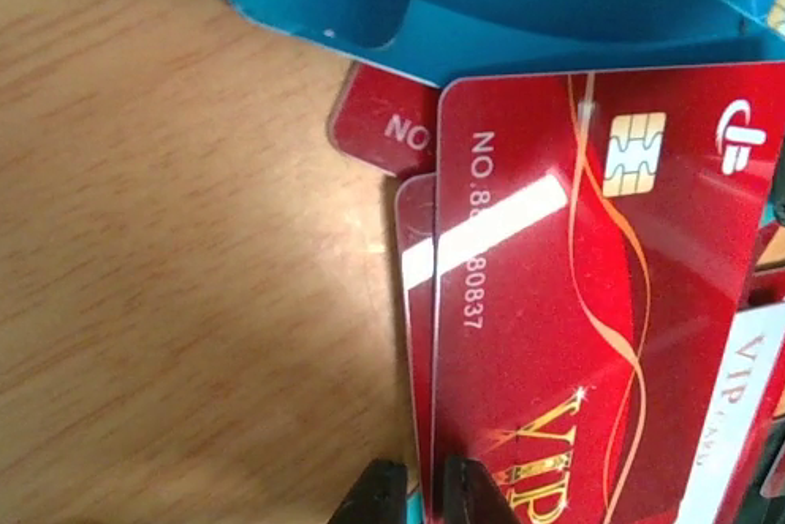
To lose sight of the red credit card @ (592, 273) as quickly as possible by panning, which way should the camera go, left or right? left
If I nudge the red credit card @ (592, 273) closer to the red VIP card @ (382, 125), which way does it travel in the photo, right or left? left
